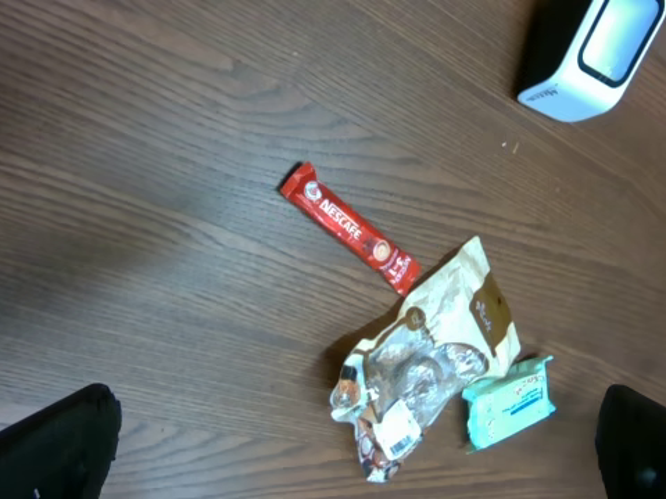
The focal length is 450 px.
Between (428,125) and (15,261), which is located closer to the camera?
(15,261)

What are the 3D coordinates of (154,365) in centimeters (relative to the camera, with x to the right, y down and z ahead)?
(-13.6, 8.9, 34.9)

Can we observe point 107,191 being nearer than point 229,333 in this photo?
Yes

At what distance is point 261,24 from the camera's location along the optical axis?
34.8 centimetres

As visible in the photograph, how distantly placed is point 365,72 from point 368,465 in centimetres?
35.3

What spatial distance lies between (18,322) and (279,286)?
0.600 feet

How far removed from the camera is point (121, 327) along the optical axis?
0.34m

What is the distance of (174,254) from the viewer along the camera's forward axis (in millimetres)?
344

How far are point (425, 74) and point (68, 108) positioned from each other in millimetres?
290

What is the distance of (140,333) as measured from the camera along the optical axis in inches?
13.46

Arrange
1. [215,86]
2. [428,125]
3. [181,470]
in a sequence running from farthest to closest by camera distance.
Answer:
[428,125], [181,470], [215,86]

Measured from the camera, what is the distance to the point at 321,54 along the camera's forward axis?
0.37m

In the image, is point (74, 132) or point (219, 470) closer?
point (74, 132)

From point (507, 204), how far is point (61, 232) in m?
0.40

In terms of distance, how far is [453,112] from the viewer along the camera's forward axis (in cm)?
42.8

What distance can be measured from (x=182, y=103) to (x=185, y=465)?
28.5cm

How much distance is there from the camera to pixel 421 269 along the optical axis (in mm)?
435

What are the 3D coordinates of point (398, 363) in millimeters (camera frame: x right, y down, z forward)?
(61, 106, 414)

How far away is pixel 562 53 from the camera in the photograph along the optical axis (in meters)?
0.40

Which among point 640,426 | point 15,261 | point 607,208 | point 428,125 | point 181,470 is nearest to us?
point 640,426

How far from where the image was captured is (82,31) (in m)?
0.30

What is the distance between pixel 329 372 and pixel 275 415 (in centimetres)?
6.0

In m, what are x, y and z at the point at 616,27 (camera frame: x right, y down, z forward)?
(0.258, -0.202, 0.395)
